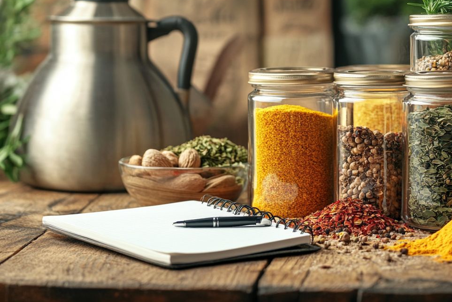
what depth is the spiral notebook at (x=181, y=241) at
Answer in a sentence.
The camera sees the spiral notebook at (x=181, y=241) at a depth of 100.3 centimeters.
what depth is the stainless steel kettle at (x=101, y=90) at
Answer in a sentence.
The camera sees the stainless steel kettle at (x=101, y=90) at a depth of 129.6 centimeters.
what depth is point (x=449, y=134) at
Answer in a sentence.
The camera sees point (x=449, y=134) at a depth of 105.2 centimeters.
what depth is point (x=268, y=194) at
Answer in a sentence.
The camera sees point (x=268, y=194) at a depth of 113.0 centimeters.
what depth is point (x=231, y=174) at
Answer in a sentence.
The camera sees point (x=231, y=174) at a depth of 120.0 centimeters.
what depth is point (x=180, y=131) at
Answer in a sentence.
The camera sees point (x=180, y=131) at a depth of 134.1 centimeters.
